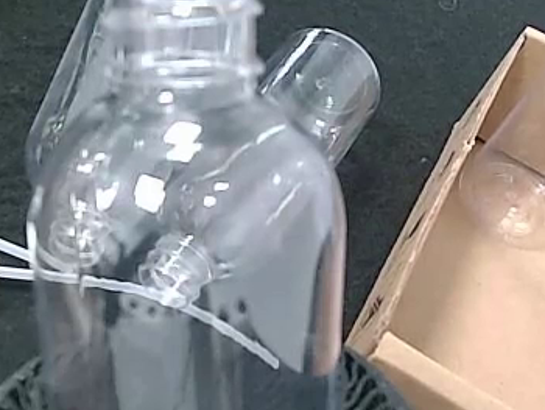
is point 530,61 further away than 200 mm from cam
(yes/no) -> Yes
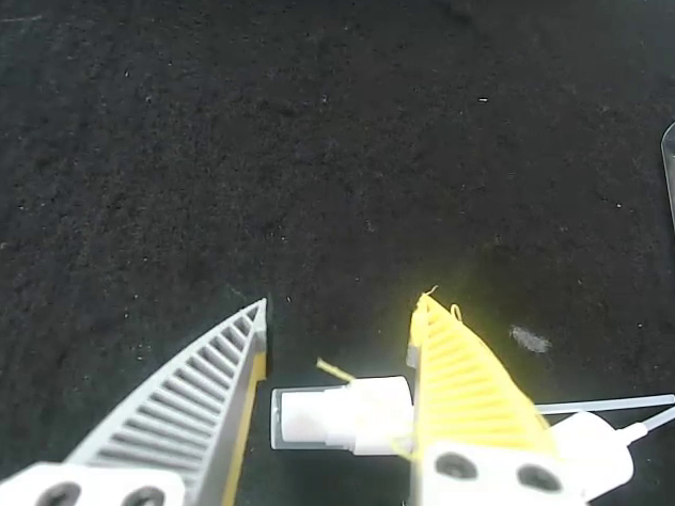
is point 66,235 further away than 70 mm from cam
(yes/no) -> Yes
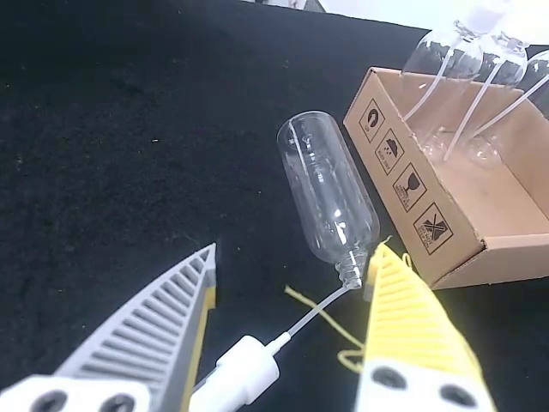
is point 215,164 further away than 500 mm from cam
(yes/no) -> No
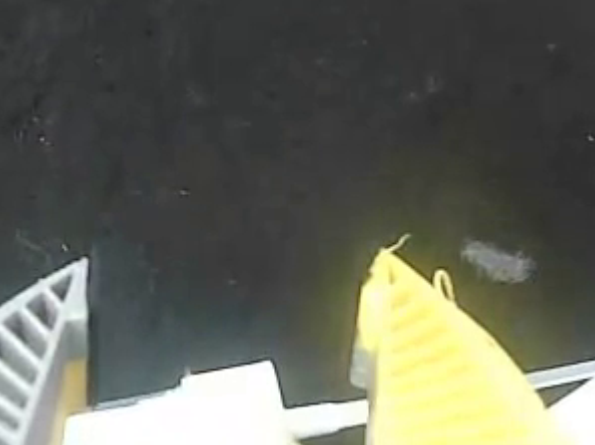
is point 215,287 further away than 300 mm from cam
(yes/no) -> No
